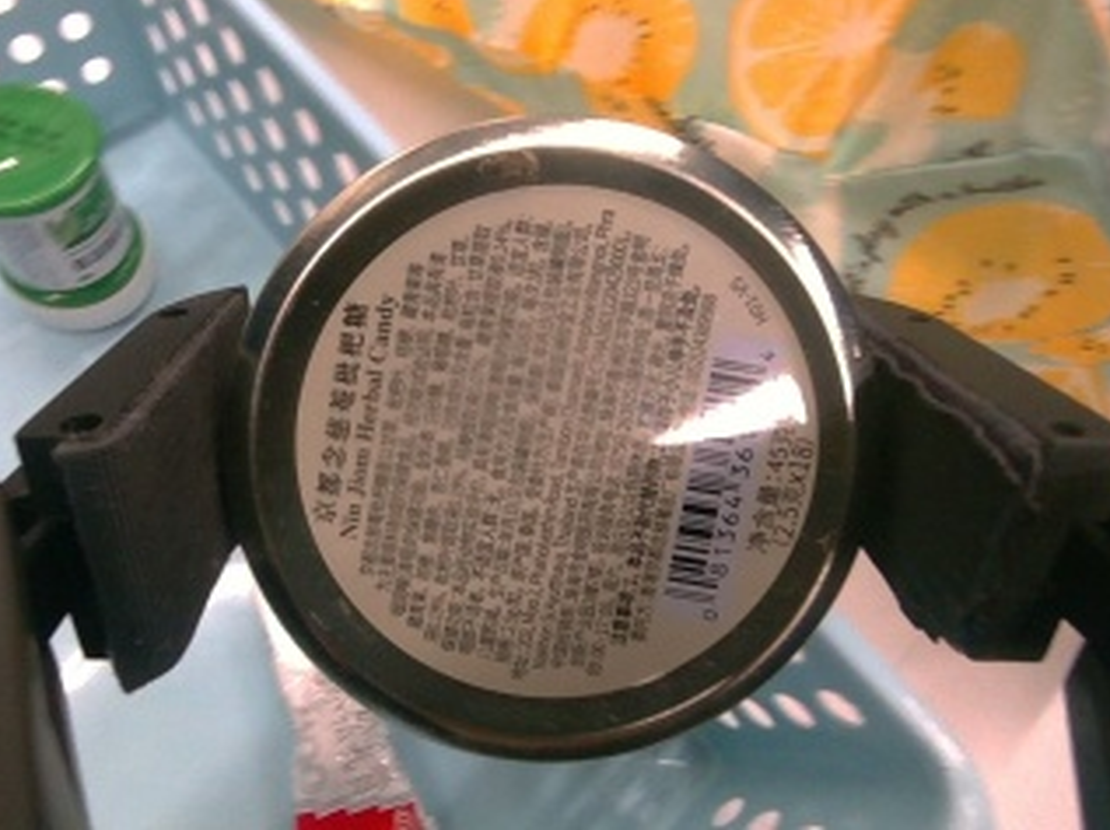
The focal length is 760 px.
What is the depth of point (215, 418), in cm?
7.7
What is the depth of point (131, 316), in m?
0.224
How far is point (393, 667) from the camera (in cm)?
7.4
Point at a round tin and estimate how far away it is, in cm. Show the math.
Location: (547, 348)
Opposite edges: (546, 124), (546, 754)
Size in the image = 754 − 124 = 630 px
Actual size ≈ 6.0 cm
Distance from the camera = focal length × actual size ÷ size in the image = 760 × 6.0 ÷ 630 = 7.2 cm
